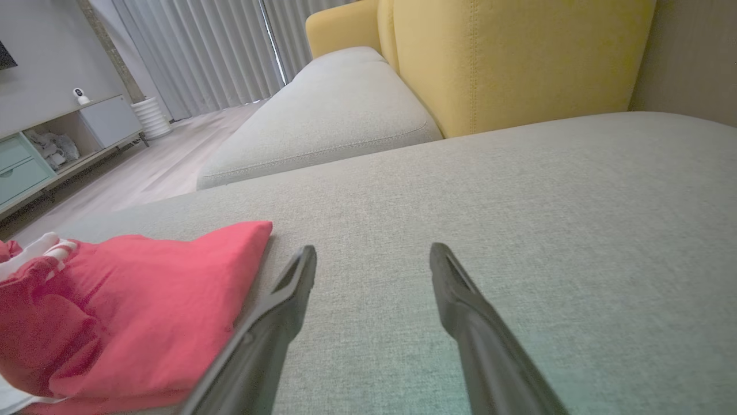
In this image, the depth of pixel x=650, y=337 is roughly 13.6 centimetres.
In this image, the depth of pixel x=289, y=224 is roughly 26.9 centimetres.
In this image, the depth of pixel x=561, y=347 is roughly 14.1 centimetres.
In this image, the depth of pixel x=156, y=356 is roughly 14.9 centimetres.
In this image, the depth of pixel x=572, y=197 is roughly 22.4 centimetres.
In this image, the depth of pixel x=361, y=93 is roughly 77.4 centimetres.
